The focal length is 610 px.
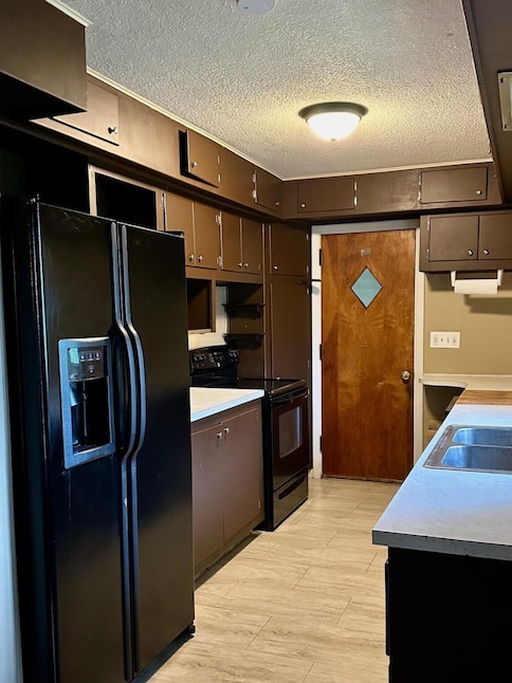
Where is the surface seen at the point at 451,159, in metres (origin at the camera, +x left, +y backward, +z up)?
(-1.35, -4.20, 1.26)

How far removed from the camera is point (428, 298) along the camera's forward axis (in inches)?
190

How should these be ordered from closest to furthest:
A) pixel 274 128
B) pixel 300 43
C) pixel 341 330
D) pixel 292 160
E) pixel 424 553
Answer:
pixel 424 553, pixel 300 43, pixel 274 128, pixel 292 160, pixel 341 330

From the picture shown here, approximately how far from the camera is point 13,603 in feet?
6.11

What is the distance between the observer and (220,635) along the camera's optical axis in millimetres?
2632

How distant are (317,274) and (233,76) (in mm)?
2654

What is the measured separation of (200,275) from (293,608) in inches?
75.5

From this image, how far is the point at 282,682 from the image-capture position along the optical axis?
227 centimetres

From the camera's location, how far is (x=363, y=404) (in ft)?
16.7

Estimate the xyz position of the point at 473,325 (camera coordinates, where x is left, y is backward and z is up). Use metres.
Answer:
(-1.70, -4.69, 0.13)

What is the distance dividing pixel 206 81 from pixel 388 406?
3.09m

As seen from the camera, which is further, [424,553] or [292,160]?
[292,160]

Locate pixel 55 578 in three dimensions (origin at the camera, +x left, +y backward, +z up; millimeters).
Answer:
(610, -1856, -725)

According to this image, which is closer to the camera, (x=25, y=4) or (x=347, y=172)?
(x=25, y=4)

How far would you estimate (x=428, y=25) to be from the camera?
2.20 m

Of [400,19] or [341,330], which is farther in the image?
[341,330]

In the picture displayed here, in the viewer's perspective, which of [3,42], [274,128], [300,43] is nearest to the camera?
[3,42]

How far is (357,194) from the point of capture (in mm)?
4544

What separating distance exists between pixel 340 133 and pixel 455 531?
2402 mm

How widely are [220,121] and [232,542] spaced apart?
2.32m

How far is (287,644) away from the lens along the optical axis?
8.32 feet

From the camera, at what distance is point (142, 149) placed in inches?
116

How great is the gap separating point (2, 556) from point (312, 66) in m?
2.18
